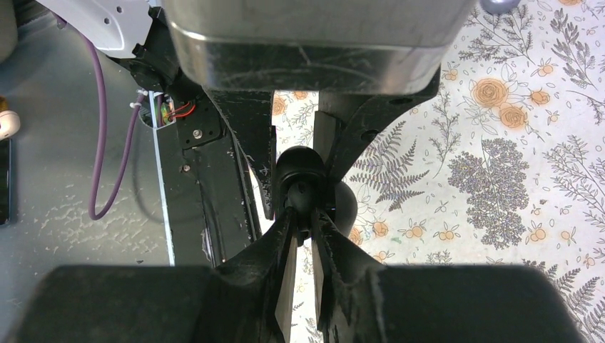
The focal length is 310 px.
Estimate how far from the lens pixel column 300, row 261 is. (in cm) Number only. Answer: 40.3
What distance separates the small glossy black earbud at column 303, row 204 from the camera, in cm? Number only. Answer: 14.1
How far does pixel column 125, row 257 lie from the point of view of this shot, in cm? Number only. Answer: 46.3
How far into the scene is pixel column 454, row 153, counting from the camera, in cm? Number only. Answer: 38.4
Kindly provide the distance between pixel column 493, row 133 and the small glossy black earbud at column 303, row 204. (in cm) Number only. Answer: 33.8
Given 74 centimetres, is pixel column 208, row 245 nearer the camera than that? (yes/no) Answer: yes
